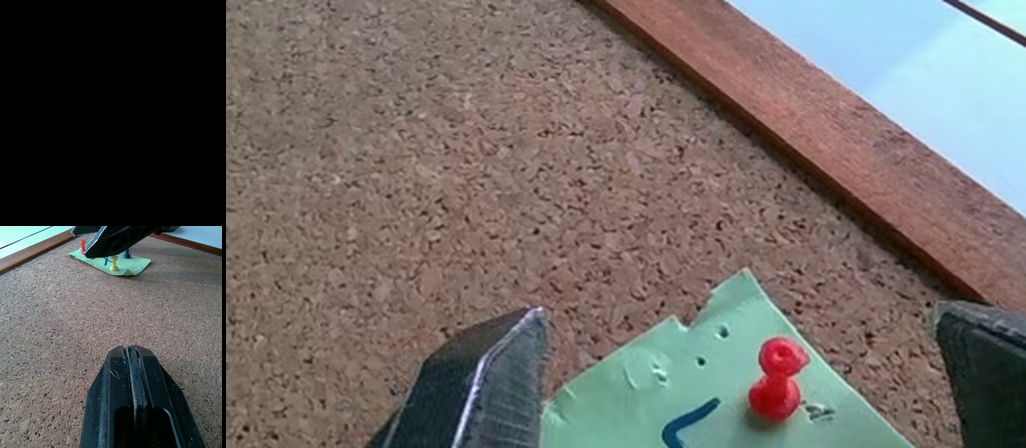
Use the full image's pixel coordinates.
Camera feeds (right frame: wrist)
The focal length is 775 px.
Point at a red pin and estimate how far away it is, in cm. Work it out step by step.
Location: (773, 377)
Edge pixels: (770, 424), (785, 336)
Size in the image = √((785 - 770)² + (424 - 336)²) = 89 px
Physical size ≈ 1.3 cm
Distance = focal length · physical size / size in the image = 775 · 1.3 / 89 = 11.3 cm
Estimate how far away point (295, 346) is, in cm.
12.1
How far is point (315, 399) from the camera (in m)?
0.12
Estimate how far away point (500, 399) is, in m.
0.09
